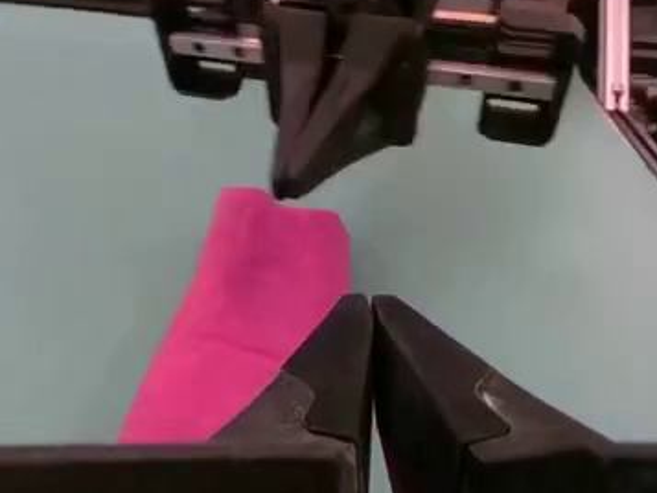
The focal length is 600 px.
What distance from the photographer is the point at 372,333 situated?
0.299 feet

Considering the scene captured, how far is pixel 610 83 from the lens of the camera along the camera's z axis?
54.8 cm

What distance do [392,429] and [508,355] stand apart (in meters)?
0.216

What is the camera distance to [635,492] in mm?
37

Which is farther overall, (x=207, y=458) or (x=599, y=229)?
(x=599, y=229)

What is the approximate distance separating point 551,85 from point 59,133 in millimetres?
352

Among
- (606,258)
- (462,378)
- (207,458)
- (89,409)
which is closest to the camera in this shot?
(207,458)

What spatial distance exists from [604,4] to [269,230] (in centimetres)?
45.2

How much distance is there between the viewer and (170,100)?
0.499m

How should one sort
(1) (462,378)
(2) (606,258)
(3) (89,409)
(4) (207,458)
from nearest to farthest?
(4) (207,458) < (1) (462,378) < (3) (89,409) < (2) (606,258)

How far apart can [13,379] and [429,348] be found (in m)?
0.244

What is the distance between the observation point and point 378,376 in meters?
0.094

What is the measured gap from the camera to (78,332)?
28.9 cm

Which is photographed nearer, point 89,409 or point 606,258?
point 89,409

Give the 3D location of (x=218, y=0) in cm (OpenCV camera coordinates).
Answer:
(-5.0, -11.2, 26.5)

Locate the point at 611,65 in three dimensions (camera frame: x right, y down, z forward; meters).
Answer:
(0.263, -0.169, 0.550)

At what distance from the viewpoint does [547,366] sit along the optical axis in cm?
28.7

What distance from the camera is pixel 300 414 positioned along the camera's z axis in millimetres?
65

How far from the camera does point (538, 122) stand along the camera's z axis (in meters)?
0.271

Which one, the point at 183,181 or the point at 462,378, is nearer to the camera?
the point at 462,378

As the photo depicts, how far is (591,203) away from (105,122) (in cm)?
36.4

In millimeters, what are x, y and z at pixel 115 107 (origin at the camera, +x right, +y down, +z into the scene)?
(-176, -115, 481)

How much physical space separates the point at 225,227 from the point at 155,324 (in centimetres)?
6.0
